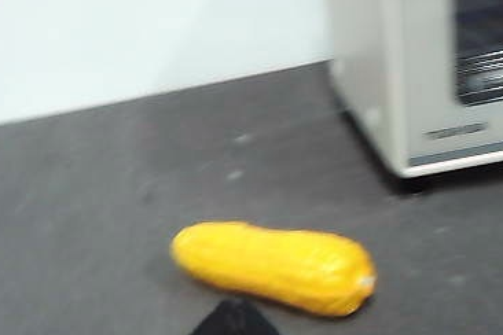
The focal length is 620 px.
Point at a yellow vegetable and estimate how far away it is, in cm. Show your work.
Position in the image: (274, 268)
Opposite edges: (263, 298), (282, 229)
Apparent size = √((282 − 263)² + (298 − 229)²) = 72 px
Actual size ≈ 4.2 cm
Distance from the camera = focal length × actual size ÷ apparent size = 620 × 4.2 ÷ 72 = 36.2 cm
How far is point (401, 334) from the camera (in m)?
0.336
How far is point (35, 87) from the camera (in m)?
0.750
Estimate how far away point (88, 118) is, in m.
0.725
